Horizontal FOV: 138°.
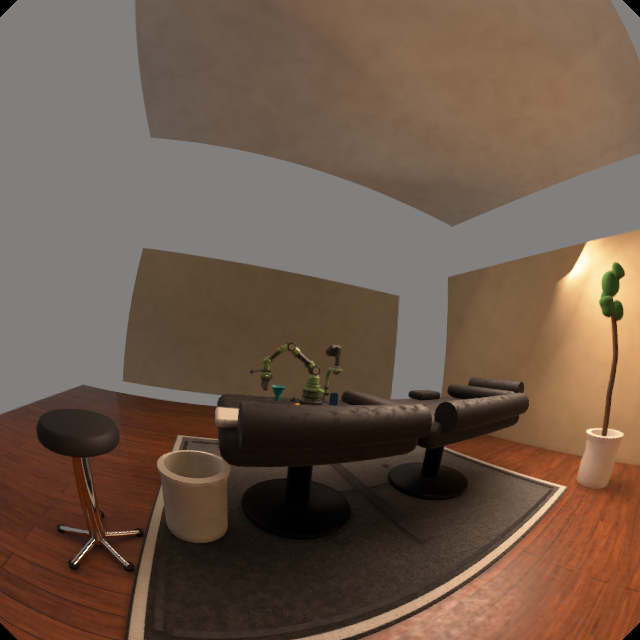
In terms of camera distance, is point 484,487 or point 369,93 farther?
point 369,93

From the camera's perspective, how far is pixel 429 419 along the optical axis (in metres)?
1.368

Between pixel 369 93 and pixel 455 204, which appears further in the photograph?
pixel 455 204

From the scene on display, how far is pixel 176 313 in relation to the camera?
5.162 m

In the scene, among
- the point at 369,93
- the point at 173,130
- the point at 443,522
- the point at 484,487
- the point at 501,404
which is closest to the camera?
the point at 443,522

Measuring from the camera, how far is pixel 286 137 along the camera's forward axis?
10.993 feet

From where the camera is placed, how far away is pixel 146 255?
4.944 meters

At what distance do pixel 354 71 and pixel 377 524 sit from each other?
430.7 cm

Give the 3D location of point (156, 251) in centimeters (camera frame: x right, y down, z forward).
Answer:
(-366.4, -153.5, 503.9)

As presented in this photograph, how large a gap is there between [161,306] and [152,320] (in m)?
0.366

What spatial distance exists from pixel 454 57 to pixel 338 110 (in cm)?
167.6

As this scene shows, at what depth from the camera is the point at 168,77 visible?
195.6 cm

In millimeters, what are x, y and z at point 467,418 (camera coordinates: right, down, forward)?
(982, 656, 1496)

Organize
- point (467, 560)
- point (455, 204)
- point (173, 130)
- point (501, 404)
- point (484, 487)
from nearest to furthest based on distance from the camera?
point (467, 560), point (501, 404), point (484, 487), point (173, 130), point (455, 204)

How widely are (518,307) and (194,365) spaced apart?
6312 mm

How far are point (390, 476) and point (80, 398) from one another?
14.261 ft

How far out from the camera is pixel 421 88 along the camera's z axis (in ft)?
6.980

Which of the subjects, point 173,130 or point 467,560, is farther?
point 173,130

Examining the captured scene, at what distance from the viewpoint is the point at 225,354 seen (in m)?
5.513

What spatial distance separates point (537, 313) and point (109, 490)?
5.419m

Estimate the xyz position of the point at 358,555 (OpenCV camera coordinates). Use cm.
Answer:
(22.5, 137.7, 111.0)

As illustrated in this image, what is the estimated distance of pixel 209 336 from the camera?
17.745 ft

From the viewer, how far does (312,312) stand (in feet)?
20.816
